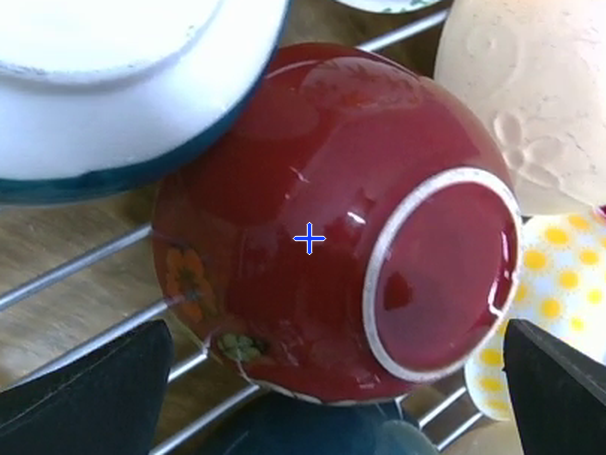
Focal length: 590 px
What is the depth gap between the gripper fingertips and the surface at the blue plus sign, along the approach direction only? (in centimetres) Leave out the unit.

1.1

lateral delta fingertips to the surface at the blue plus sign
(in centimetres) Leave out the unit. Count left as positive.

+0.5

